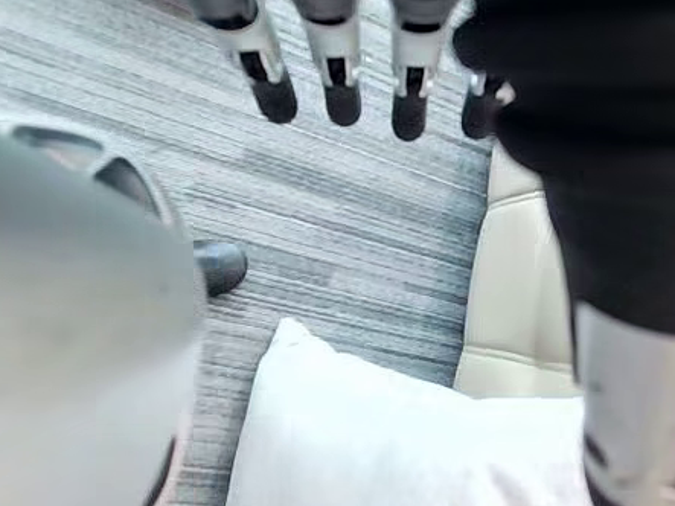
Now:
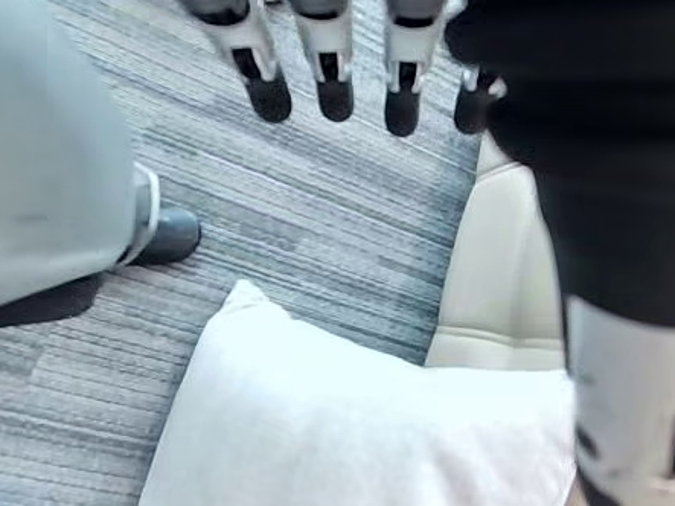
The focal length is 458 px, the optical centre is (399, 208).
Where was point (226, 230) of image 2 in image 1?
[266, 273]
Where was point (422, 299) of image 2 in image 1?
[446, 318]
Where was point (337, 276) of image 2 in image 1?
[368, 305]
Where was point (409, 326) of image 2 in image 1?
[436, 344]
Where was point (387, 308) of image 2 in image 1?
[415, 329]
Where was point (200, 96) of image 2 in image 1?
[230, 152]
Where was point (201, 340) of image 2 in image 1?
[257, 378]
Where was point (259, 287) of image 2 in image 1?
[301, 323]
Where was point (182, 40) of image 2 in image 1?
[210, 101]
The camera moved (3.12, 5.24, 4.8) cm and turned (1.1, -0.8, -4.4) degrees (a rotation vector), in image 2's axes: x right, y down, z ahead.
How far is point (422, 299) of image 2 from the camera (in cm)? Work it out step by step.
Same point in image 1: (446, 318)
Lens distortion: small
Without the rotation = (446, 318) rotated by (-1.1, 0.8, 4.4) degrees = (444, 331)
Disparity in y = 331 - 299 = 32 px
Pixels from centre = 331 - 208 = 123 px
Depth = (focal length · move down - pixels from centre · move ahead) / disparity = (458 · 5.24 - 123 · 4.8) / 32 = (2399.92 - 590.4) / 32 = 1809.52 / 32 = 56.5 cm
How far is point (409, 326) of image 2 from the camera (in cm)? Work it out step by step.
Same point in image 1: (436, 344)
Lens distortion: small
Without the rotation = (436, 344) rotated by (-1.1, 0.8, 4.4) degrees = (432, 356)
Disparity in y = 356 - 326 = 30 px
Pixels from centre = 356 - 208 = 148 px
Depth = (focal length · move down - pixels from centre · move ahead) / disparity = (458 · 5.24 - 148 · 4.8) / 30 = (2399.92 - 710.4) / 30 = 1689.52 / 30 = 56.3 cm
